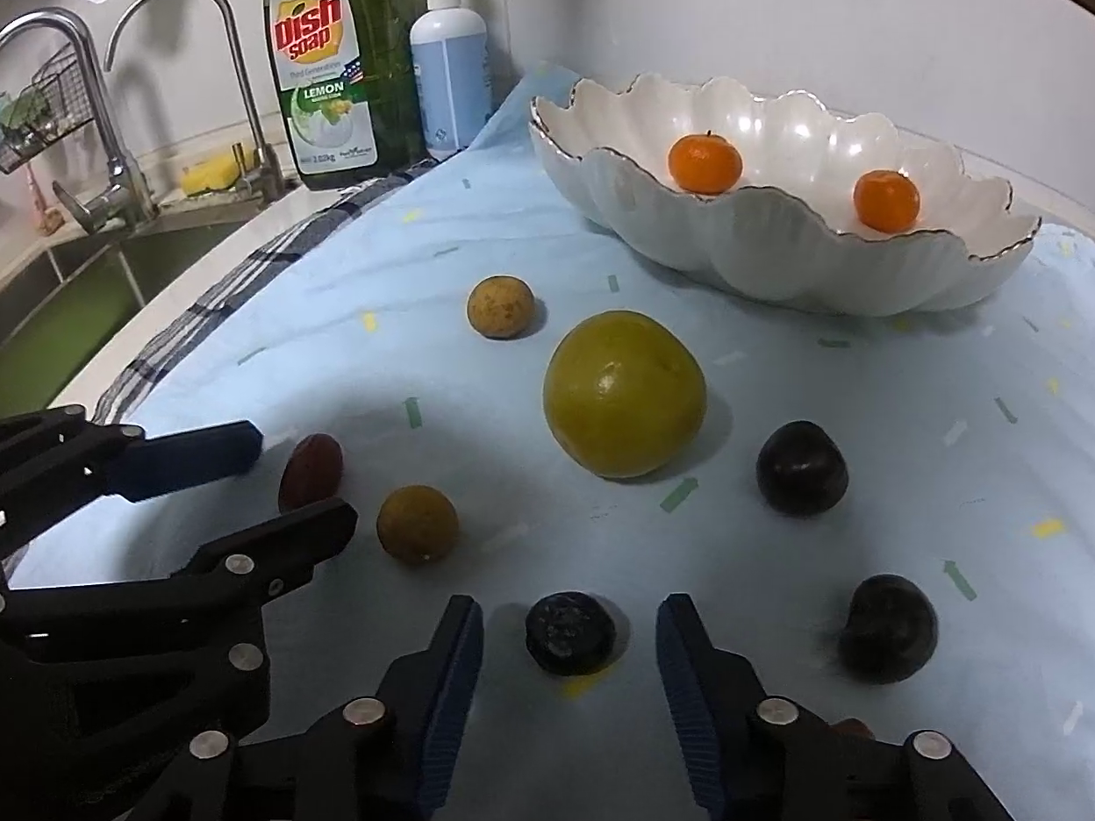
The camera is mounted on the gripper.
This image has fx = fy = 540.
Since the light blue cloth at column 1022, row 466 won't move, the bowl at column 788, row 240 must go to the right in the image to meet it.
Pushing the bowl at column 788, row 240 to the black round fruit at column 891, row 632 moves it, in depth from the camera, closer
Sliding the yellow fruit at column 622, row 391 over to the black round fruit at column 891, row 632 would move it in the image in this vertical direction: down.
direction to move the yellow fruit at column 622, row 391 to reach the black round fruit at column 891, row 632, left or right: right
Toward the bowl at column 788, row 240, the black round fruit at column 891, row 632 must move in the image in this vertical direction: up.
